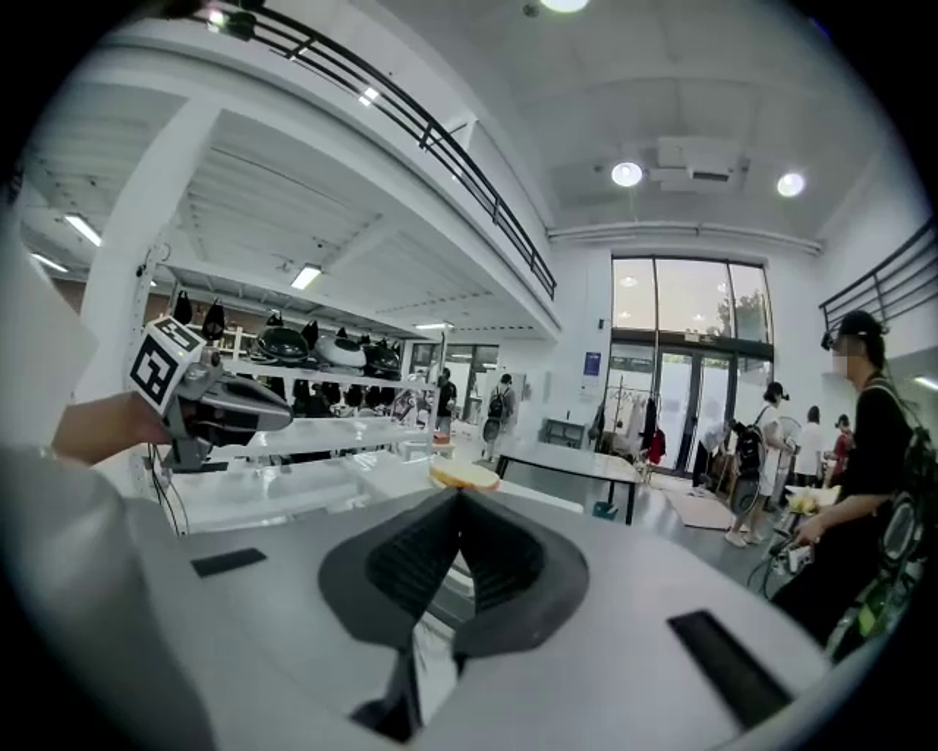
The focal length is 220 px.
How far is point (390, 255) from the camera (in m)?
2.37
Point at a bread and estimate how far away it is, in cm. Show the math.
Pixel: (463, 477)
Edge pixels: (430, 469), (498, 480)
Size in pixels = sqrt((498 - 430)^2 + (480 - 469)^2) = 69 px
Actual size: about 14.9 cm
Depth = focal length * actual size / size in pixels = 220 * 14.9 / 69 = 47.5 cm
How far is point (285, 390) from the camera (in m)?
1.39
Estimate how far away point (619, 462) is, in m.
1.63
